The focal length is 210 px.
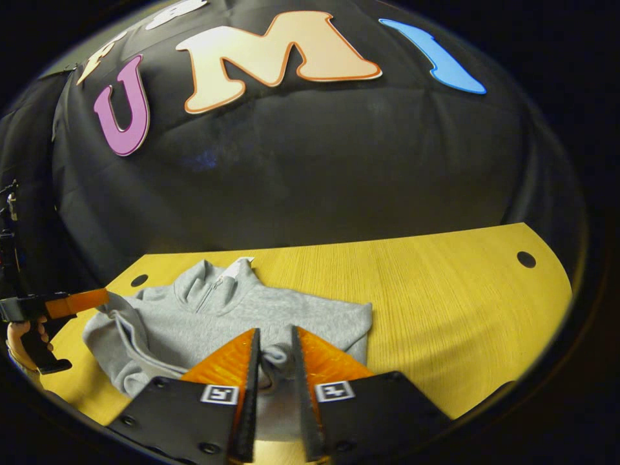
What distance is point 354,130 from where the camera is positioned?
0.31m

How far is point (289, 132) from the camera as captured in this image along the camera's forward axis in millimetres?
317

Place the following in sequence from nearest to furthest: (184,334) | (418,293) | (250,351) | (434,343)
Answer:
1. (250,351)
2. (434,343)
3. (184,334)
4. (418,293)

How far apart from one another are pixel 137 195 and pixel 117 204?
0.12 m

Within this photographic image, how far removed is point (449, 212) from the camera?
36.3 cm

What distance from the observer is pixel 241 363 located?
0.08 m

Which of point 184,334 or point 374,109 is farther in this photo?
point 374,109

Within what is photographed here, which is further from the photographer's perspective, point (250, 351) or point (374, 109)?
point (374, 109)

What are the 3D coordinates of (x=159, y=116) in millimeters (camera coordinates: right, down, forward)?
(-305, -291, 286)

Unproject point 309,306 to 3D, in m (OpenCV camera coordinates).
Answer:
(0.002, 0.107, 0.250)

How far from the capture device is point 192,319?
0.24 metres

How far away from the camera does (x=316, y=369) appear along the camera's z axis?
7.8 centimetres

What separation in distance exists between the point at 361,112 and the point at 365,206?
19.5 cm

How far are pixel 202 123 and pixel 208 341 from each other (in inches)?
16.45

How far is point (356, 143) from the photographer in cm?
31.8

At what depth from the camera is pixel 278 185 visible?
37.2 centimetres

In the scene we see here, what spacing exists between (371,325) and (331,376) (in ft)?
0.58

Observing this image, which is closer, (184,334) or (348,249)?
(184,334)

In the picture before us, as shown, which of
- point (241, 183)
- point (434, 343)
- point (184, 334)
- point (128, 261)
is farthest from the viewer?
point (128, 261)

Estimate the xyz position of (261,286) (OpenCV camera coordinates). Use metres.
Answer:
(-0.071, 0.091, 0.292)

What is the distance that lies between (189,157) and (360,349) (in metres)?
0.46

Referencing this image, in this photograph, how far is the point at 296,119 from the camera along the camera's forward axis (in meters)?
0.30

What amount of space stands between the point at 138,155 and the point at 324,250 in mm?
502
